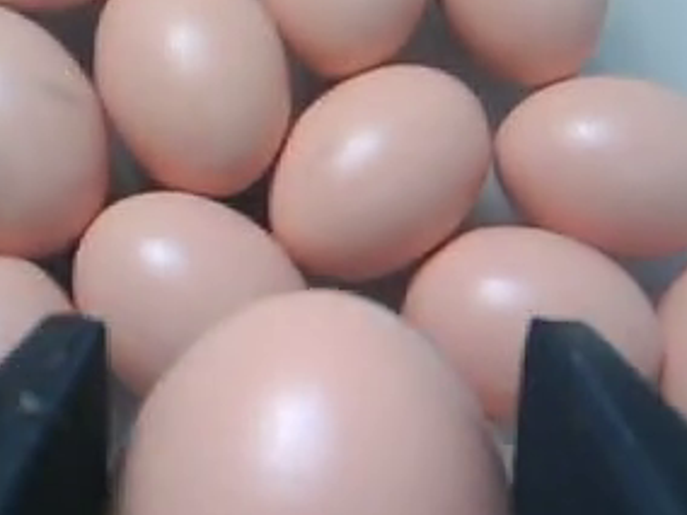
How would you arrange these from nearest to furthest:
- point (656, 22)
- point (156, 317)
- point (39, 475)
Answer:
1. point (39, 475)
2. point (156, 317)
3. point (656, 22)

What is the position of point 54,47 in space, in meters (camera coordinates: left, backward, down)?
(0.063, -0.256, -0.046)

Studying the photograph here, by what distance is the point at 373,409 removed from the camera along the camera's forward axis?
0.341 feet

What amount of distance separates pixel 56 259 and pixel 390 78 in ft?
0.278

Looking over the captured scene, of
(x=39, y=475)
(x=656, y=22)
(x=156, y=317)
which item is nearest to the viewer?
(x=39, y=475)

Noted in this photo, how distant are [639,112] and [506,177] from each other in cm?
3.4

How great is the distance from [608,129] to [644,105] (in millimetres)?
11

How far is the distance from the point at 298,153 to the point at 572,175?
64 mm

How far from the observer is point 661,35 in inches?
11.50

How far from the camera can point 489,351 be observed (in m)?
0.263

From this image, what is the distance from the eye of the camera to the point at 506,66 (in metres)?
0.286

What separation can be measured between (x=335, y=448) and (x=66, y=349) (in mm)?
26

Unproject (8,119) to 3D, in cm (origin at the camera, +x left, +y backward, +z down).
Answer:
(6.9, -24.5, -2.8)

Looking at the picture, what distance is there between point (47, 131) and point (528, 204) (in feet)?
0.364

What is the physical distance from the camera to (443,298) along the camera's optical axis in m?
0.265

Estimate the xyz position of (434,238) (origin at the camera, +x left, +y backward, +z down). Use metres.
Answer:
(-0.020, -0.269, -0.004)

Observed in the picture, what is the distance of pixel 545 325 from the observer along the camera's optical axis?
0.118 metres

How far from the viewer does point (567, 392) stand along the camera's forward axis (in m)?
0.105

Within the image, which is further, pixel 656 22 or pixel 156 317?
pixel 656 22

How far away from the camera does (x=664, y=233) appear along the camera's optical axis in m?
0.281

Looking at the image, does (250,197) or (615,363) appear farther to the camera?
(250,197)

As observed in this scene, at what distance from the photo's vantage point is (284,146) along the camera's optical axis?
27.1 cm

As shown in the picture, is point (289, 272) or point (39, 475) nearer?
point (39, 475)
